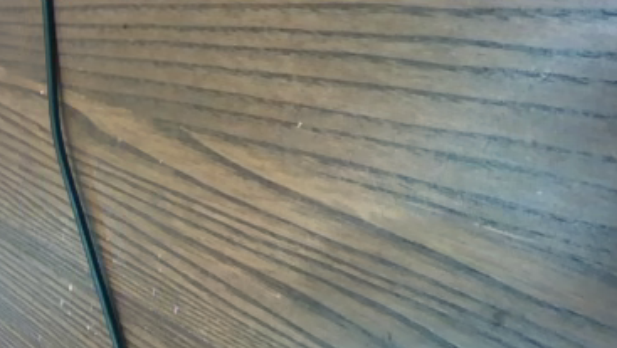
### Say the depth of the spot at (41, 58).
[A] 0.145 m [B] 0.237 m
B

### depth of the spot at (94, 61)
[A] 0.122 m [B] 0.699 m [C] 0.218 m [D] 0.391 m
C

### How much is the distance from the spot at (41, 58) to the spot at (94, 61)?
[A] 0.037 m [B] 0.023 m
A

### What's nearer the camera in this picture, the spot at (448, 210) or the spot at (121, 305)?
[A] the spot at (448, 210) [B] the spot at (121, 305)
A

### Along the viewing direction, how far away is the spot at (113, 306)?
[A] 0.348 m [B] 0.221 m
B

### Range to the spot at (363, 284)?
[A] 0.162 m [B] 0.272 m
A

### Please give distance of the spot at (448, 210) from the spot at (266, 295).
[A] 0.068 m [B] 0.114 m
A

